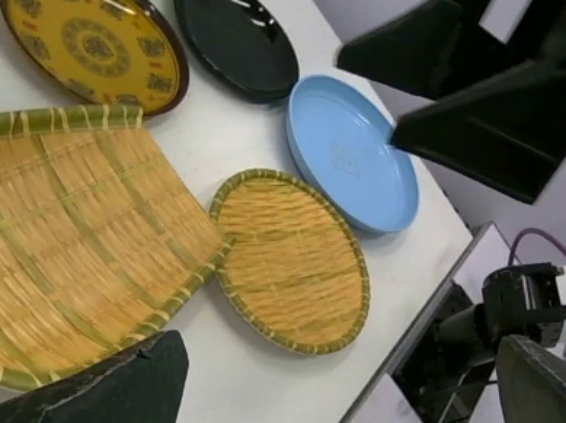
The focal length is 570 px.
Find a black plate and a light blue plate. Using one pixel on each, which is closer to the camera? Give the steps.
Black plate: at (232, 32), depth ≈ 59.3 cm
Light blue plate: at (345, 156), depth ≈ 65.8 cm
Depths: 59.3 < 65.8
Closer: black plate
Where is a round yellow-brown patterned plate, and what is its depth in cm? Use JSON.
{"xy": [86, 28], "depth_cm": 46.3}
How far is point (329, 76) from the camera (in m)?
0.65
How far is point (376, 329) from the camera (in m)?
0.58
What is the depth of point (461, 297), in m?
0.71
